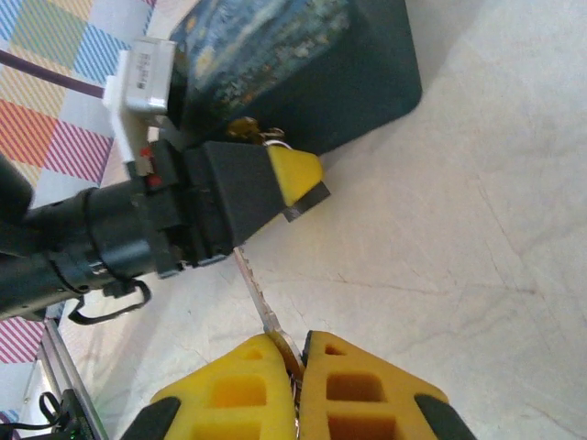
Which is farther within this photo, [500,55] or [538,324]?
[500,55]

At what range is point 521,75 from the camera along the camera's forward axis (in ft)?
0.56

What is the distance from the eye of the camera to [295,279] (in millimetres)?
244

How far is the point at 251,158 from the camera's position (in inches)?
7.62

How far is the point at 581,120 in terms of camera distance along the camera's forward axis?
0.491 ft

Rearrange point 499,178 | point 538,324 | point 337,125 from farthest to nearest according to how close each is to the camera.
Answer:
point 337,125
point 499,178
point 538,324

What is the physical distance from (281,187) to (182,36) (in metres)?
0.13

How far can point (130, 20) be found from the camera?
25.97 inches

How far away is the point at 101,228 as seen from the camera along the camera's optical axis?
187mm

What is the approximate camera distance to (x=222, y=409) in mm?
59

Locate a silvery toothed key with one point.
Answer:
(259,301)

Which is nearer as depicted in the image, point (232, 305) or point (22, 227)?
point (22, 227)

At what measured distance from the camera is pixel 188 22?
23.4 cm

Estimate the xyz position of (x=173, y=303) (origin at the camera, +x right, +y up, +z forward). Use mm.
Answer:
(-112, -80, 350)

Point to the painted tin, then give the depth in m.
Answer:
[267, 47], 0.182 m

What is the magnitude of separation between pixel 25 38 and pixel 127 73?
21.48 inches

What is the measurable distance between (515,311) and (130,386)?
372mm

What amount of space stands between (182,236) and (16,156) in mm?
567

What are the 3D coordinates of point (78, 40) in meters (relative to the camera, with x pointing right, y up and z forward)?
(-0.362, 0.310, 0.613)
